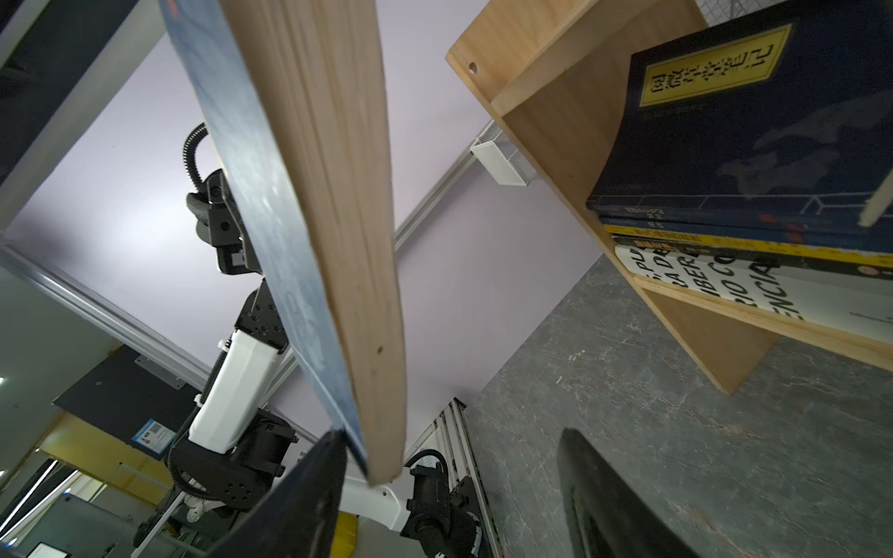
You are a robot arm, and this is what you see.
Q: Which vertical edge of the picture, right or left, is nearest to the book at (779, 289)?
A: Right.
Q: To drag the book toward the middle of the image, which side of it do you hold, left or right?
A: Left.
